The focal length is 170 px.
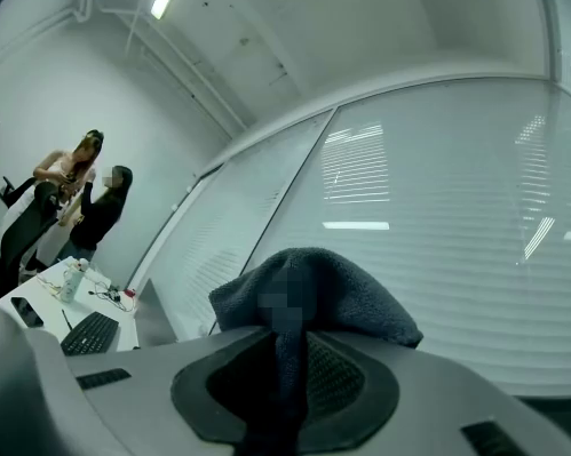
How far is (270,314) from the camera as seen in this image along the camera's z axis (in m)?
0.09

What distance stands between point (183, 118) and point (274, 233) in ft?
10.14

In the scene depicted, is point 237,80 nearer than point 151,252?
No

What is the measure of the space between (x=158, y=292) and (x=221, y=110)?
3082 mm

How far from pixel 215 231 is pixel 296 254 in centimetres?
79.7

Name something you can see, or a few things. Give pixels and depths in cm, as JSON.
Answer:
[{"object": "cloth", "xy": [317, 289], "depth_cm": 9.2}]

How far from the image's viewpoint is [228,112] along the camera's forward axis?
8.781 ft

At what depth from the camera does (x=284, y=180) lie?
0.71 meters

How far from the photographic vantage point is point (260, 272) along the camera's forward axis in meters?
0.10

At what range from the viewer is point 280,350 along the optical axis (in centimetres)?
8.7

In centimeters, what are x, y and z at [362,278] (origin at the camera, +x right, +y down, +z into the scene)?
(4.0, 2.6, 8.4)

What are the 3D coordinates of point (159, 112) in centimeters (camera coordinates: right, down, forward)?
(-196.9, -183.5, 210.0)

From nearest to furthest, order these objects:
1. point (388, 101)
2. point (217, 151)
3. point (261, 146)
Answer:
point (388, 101)
point (261, 146)
point (217, 151)

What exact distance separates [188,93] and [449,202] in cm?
373.1

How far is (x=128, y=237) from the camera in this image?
1.86m

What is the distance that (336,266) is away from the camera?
8.7cm

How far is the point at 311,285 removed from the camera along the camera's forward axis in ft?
0.29

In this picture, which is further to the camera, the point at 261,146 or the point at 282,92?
the point at 282,92
